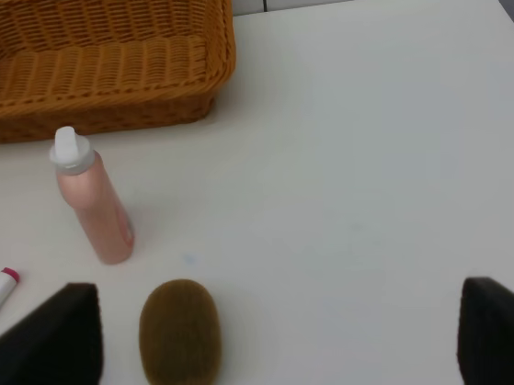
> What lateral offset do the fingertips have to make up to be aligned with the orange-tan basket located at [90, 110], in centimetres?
Left by 16 centimetres
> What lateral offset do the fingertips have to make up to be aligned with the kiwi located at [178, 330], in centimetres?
Left by 6 centimetres
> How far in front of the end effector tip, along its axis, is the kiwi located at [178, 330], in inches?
8 inches
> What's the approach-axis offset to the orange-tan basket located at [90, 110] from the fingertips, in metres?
0.38 metres
